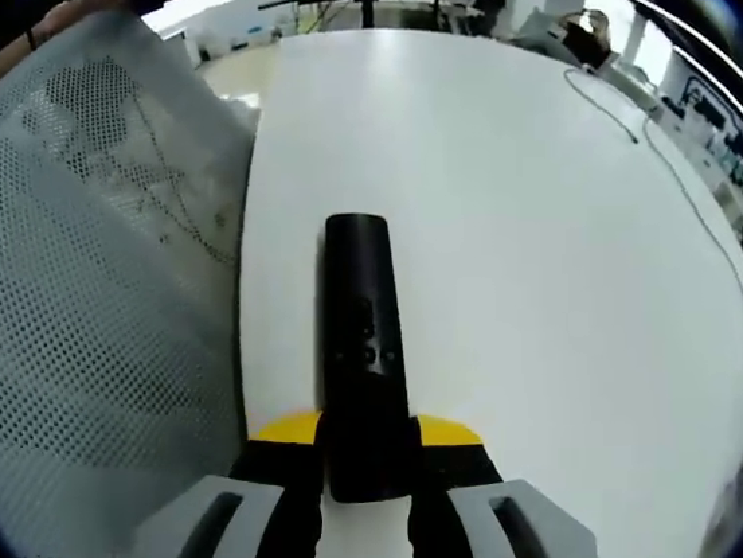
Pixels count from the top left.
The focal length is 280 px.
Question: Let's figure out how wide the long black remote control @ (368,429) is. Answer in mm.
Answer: About 35 millimeters, judging by the image.

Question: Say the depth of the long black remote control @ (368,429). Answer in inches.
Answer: About 4.1 inches from the camera.

